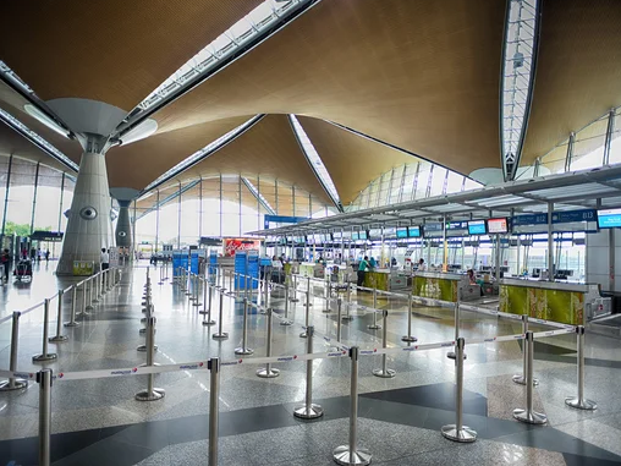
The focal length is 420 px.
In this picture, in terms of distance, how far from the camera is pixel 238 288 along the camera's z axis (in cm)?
1800

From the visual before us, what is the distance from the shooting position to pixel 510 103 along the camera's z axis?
89.4 feet

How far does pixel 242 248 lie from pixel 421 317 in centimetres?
2011

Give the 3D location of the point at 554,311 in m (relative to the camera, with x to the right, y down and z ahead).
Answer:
(6.47, 2.08, 10.83)

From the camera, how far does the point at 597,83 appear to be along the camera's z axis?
76.1 feet

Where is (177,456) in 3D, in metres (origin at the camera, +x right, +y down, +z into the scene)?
(-1.13, 1.91, 3.61)

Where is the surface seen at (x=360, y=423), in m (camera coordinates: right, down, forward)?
(0.52, 2.00, 4.36)

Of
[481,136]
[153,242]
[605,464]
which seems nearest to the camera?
[605,464]

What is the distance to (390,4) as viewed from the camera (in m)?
18.5

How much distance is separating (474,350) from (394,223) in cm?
1714

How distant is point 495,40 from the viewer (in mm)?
21335

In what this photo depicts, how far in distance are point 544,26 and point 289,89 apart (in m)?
13.6

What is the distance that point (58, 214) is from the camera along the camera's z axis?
146 ft

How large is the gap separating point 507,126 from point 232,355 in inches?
1119

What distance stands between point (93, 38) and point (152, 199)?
3790 centimetres

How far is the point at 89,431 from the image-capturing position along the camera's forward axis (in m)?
4.11

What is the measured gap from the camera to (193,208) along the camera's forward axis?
167 feet

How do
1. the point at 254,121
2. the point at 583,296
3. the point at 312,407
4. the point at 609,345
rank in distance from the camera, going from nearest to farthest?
the point at 312,407 → the point at 609,345 → the point at 583,296 → the point at 254,121

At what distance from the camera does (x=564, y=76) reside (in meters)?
23.3

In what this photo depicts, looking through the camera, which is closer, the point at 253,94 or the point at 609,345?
the point at 609,345

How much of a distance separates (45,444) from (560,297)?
11.4 metres

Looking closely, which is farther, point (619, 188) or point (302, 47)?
point (302, 47)

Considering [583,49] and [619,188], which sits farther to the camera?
[583,49]
